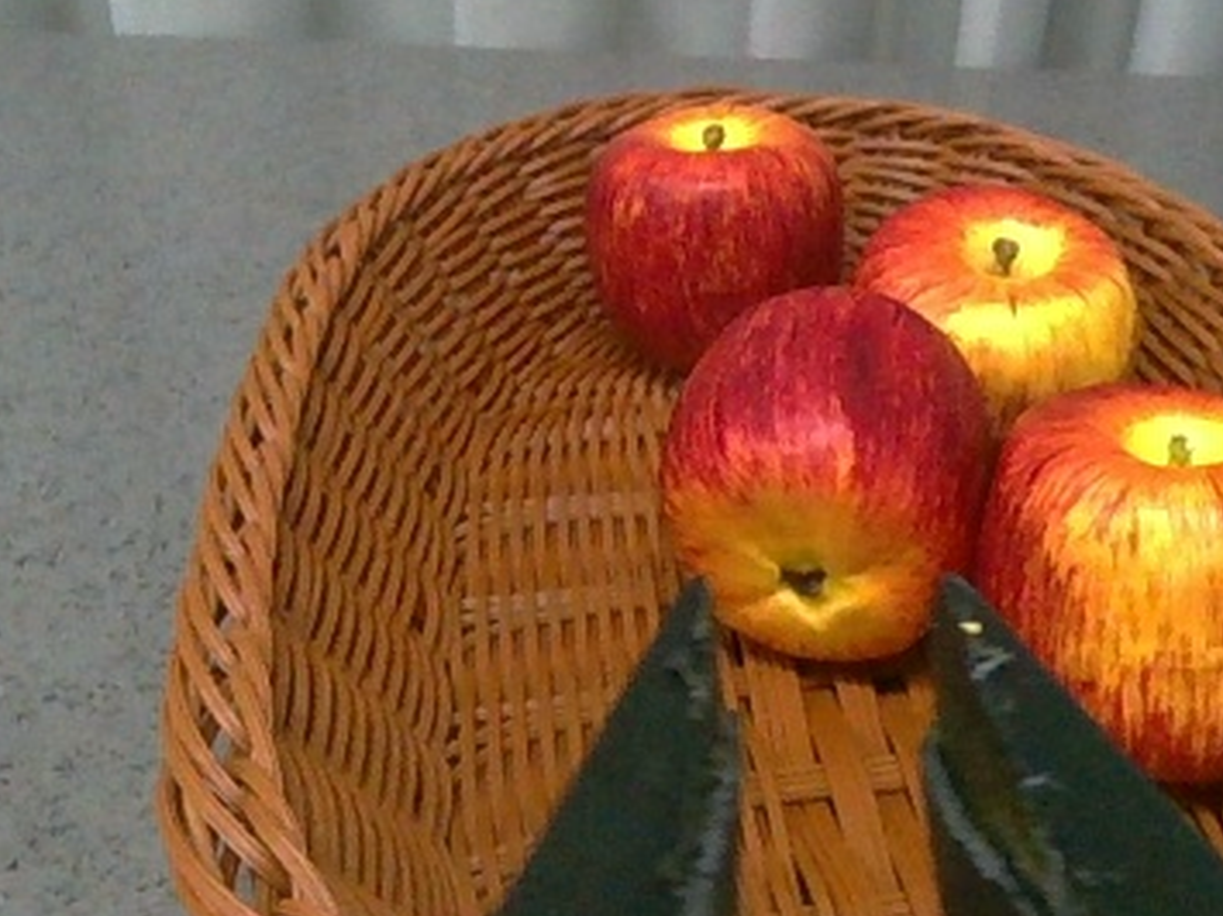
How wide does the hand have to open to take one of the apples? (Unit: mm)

Approximately 63 mm

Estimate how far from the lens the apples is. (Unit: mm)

Approximately 256 mm

